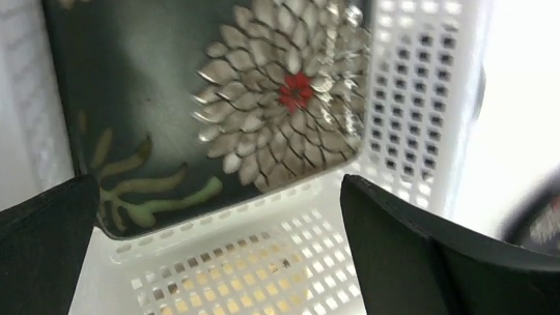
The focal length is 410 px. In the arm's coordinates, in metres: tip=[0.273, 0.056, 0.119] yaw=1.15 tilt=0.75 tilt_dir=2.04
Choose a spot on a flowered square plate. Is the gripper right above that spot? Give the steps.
Flowered square plate: at (211, 59)
Where the gripper would land: (148, 128)
Offset right in the picture ≈ 0.039 m
Offset up in the picture ≈ 0.033 m
Picture right, in the arm's axes = (cos(yaw), sin(yaw)) = (cos(1.15), sin(1.15)) = (0.408, 0.913)
Picture up, in the arm's axes = (-sin(yaw), cos(yaw)) = (-0.913, 0.408)
Move = offset right · picture right + offset up · picture up = 0.039 · (0.408, 0.913) + 0.033 · (-0.913, 0.408) = (-0.014, 0.049) m
New position = tip + move = (0.273, 0.056) + (-0.014, 0.049) = (0.259, 0.105) m
Length of the move = √((-0.014)² + 0.049²) = 0.051 m
Lined up (within 0.02 m)? 0.051 ≥ 0.02, so no
